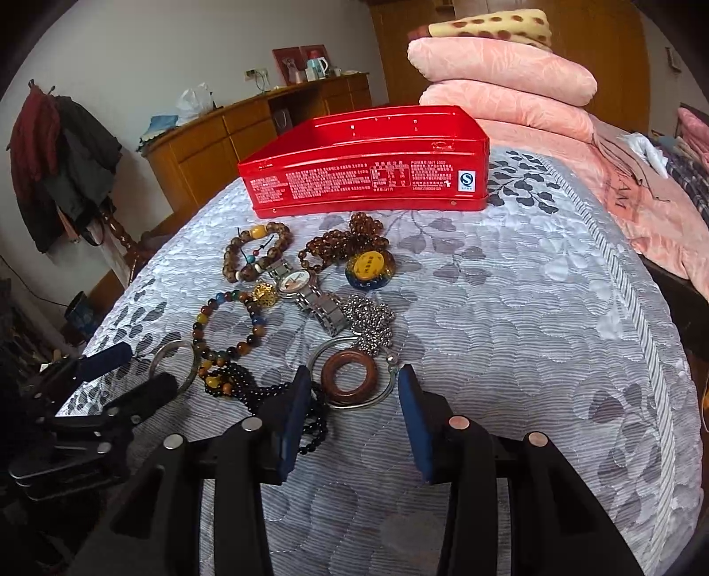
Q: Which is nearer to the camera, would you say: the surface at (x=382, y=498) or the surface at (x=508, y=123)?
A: the surface at (x=382, y=498)
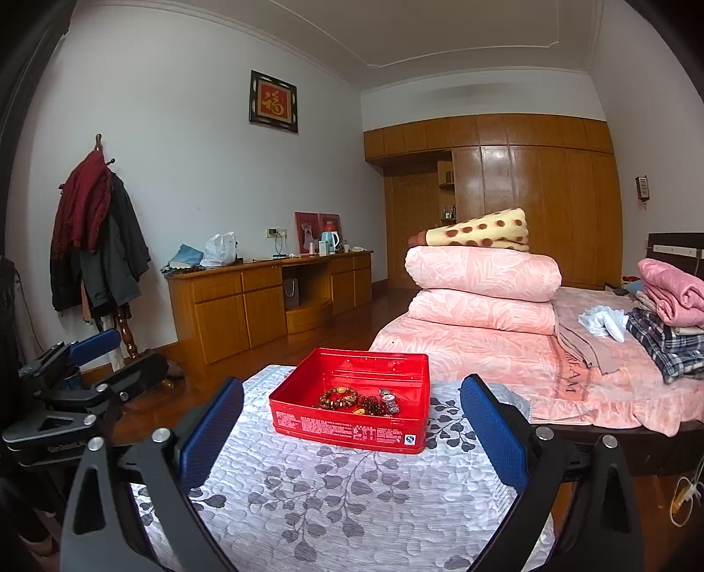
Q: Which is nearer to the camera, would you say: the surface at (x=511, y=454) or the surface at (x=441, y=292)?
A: the surface at (x=511, y=454)
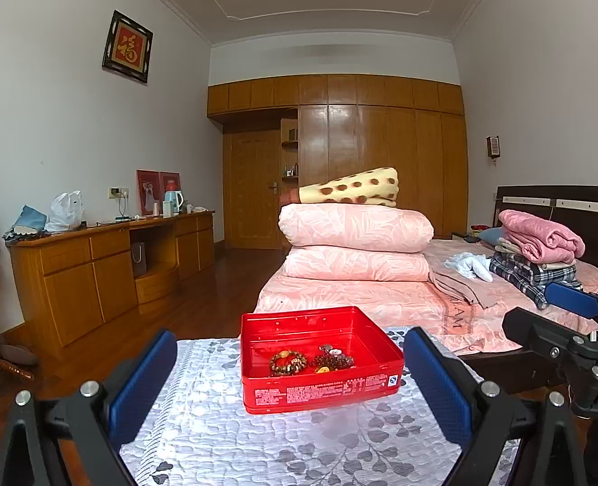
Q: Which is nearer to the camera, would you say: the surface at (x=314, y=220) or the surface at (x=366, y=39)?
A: the surface at (x=314, y=220)
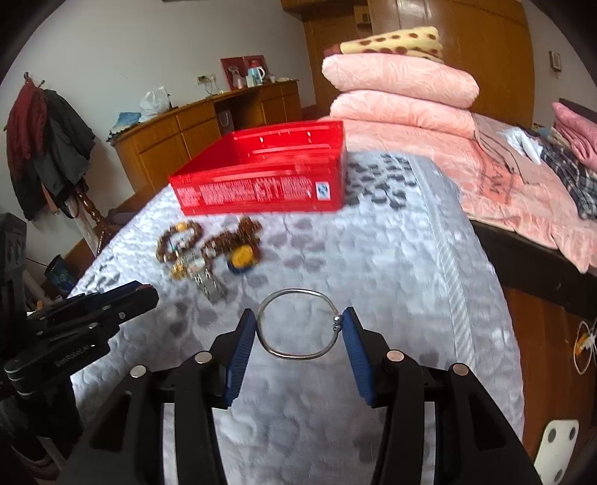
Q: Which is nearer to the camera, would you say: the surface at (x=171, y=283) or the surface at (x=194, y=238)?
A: the surface at (x=171, y=283)
